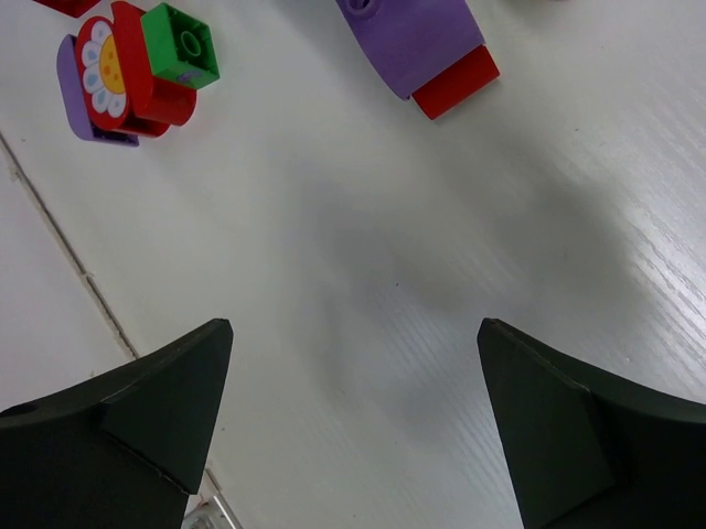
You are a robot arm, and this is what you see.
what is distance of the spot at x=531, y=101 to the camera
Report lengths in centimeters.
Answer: 18.1
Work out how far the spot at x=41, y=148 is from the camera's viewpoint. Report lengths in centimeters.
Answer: 32.5
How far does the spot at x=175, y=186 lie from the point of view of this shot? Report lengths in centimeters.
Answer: 27.1
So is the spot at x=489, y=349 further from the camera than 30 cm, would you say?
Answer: No
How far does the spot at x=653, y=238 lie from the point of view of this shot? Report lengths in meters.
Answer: 0.169
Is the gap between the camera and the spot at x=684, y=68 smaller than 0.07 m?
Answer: No
